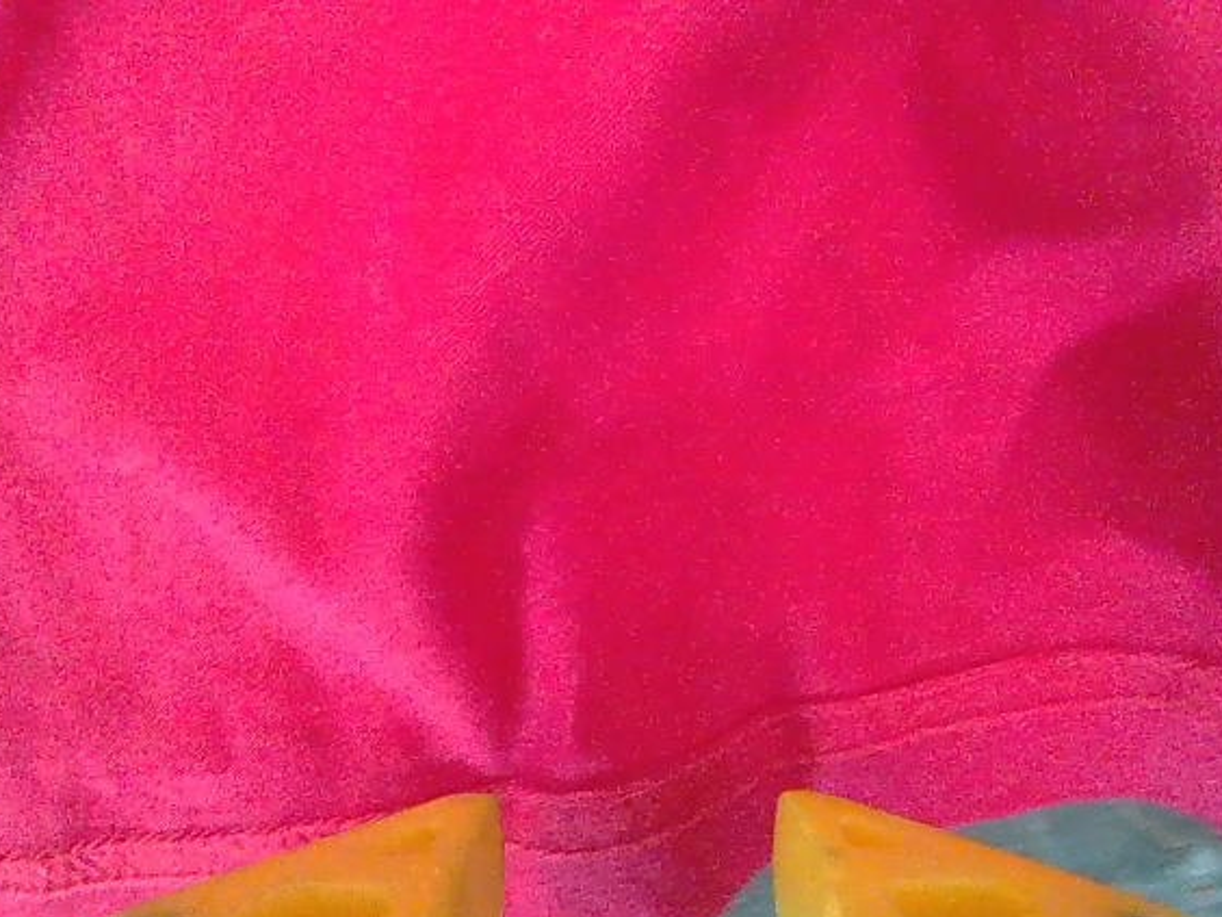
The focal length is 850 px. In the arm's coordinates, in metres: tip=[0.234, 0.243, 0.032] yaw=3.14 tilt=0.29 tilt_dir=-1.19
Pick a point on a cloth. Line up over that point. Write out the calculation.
Cloth: at (642, 417)
Spot straight below the gripper: (650, 769)
Offset right in the image ~ -0.002 m
Offset up in the image ~ 0.045 m
Image right, in the arm's axes = (cos(yaw), sin(yaw)) = (cos(3.14), sin(3.14)) = (-1.000, 0.002)
Image up, in the arm's axes = (-sin(yaw), cos(yaw)) = (-0.002, -1.000)
Move = offset right * image right + offset up * image up = -0.002 * (-1.000, 0.002) + 0.045 * (-0.002, -1.000) = (0.002, -0.045) m
Target = tip + move = (0.234, 0.243) + (0.002, -0.045) = (0.236, 0.198) m
Length of the move = sqrt(0.002**2 + (-0.045)**2) = 0.045 m
Lined up to begin with (within 0.02 m)? 0.045 >= 0.02, so no
